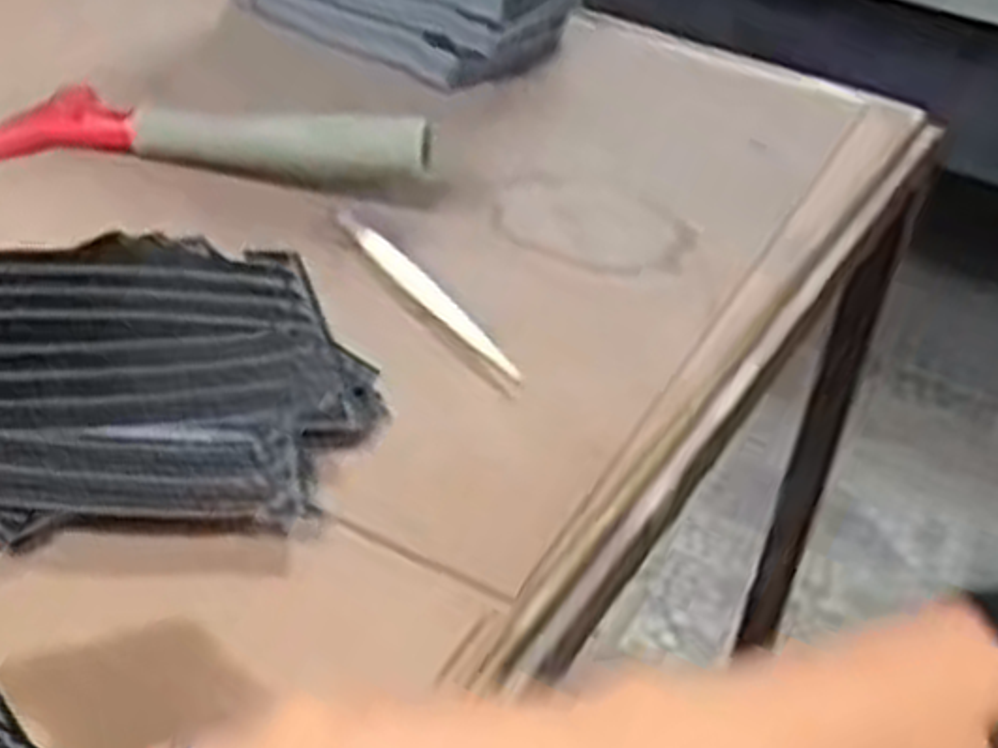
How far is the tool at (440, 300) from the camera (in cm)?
63.9
